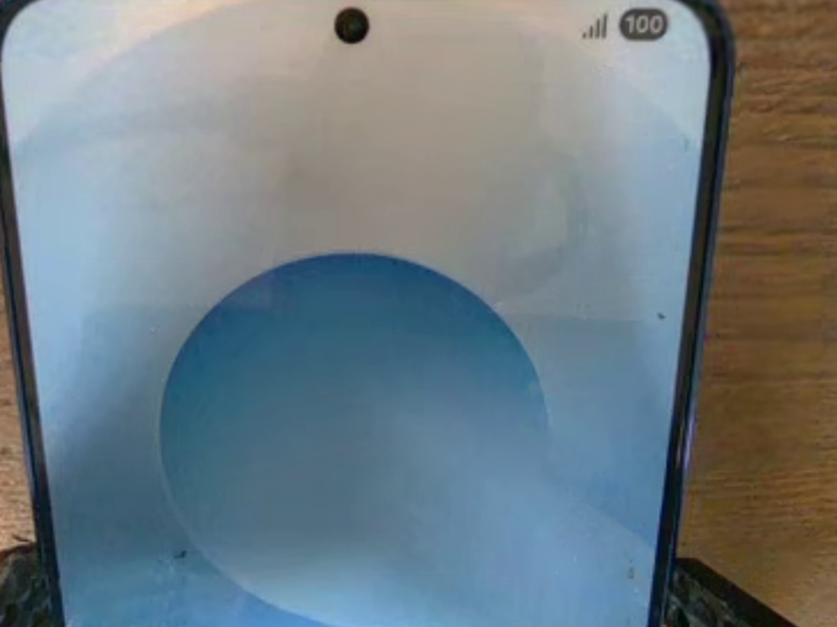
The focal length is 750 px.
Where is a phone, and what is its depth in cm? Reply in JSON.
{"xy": [358, 171], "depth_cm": 7.5}
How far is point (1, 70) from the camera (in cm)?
7.3
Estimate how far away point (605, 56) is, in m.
0.07
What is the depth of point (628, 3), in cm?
7.0
